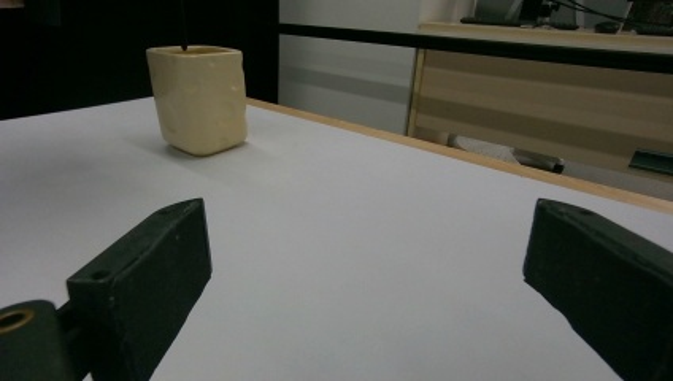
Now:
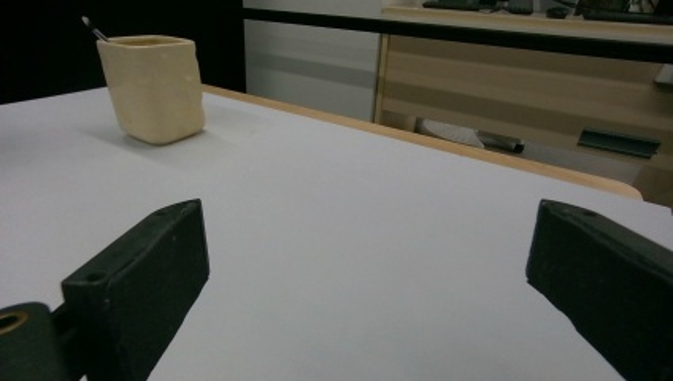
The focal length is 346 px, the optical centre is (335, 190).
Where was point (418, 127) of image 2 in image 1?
[450, 143]
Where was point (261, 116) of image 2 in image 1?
[301, 129]
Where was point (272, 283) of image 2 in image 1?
[326, 313]
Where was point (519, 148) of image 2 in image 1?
[559, 168]
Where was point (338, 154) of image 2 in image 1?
[385, 170]
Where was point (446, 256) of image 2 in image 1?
[520, 290]
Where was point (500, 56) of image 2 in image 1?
[543, 72]
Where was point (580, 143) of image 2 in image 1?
[632, 165]
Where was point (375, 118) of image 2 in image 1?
[408, 132]
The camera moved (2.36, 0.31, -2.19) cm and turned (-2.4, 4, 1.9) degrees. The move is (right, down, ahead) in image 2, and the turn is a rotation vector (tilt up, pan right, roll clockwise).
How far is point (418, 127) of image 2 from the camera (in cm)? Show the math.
Match in image 1: (450, 143)
Lens distortion: small
With the camera's turn undone = (450, 143) rotated by (2.4, -4, -1.9) degrees = (423, 126)
Disparity in x = 423 - 418 = 5 px, too small to triangulate
Depth by eye ≈ 208.3 cm
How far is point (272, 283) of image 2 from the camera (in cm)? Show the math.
Match in image 1: (326, 313)
Lens distortion: small
With the camera's turn undone = (326, 313) rotated by (2.4, -4, -1.9) degrees = (306, 298)
Disparity in x = 306 - 272 = 34 px
Pixels from centre = 306 - 335 = -29 px
Depth = (focal length * move right - pixels from centre * move ahead) / disparity = (346 * 2.36 - (-29) * (-2.19)) / 34 = (816.56 - 63.51) / 34 = 753.05 / 34 = 22.1 cm
